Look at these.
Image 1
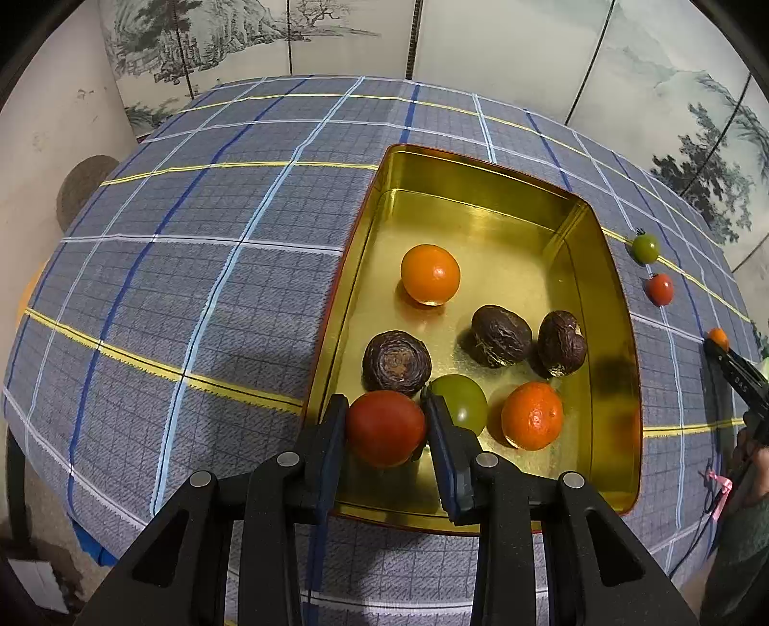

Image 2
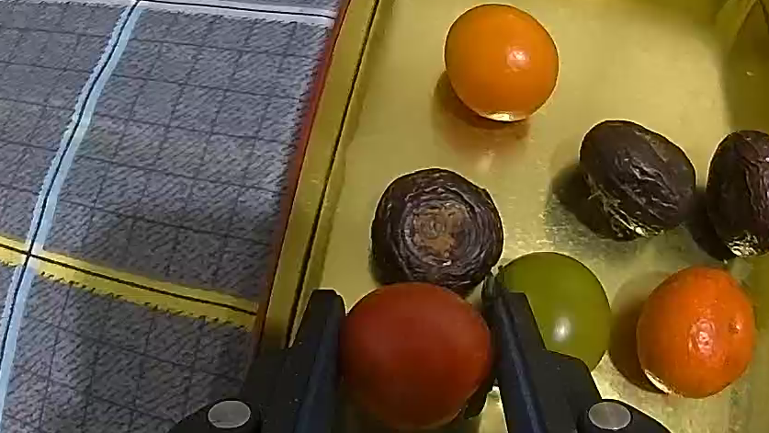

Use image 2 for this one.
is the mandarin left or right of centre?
right
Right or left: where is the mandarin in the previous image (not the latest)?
right
